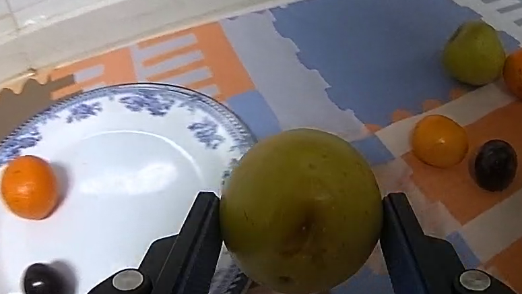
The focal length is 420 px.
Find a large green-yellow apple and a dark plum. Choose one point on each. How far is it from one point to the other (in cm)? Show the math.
Large green-yellow apple: at (301, 210), depth ≈ 9.3 cm
Dark plum: at (48, 281), depth ≈ 16.5 cm
Difference across the image ≈ 14.3 cm
Depth difference = 16.5 - 9.3 = 7.2 cm
Straight-line distance = √(difference across the image² + depth difference²) = √(14.3² + 7.2²) = 16.0 cm
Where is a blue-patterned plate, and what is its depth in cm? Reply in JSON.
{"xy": [144, 111], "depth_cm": 27.9}
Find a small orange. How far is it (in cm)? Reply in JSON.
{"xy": [29, 187], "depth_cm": 20.0}
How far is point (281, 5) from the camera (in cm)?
39.4
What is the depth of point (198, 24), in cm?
37.3
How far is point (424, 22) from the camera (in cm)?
37.1
